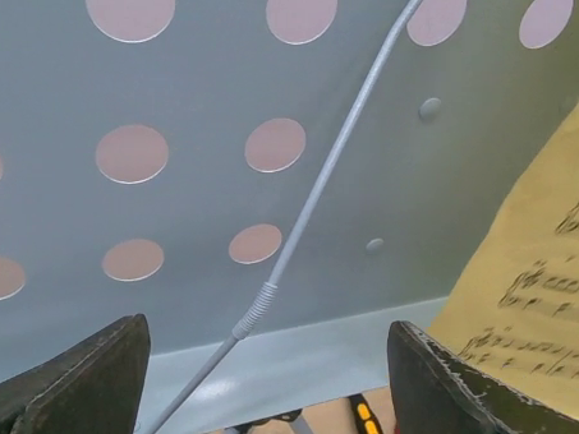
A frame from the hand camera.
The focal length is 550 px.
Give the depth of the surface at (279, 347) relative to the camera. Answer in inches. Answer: Looks like 9 inches.
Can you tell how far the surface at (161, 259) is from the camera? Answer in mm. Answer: The camera is 188 millimetres from the surface at (161, 259).
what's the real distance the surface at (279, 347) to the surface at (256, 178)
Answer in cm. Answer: ~9 centimetres
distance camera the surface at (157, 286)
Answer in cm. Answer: About 20 centimetres from the camera.
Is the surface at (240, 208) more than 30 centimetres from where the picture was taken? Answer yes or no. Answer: No.
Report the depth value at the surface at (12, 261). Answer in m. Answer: Maybe 0.17 metres.
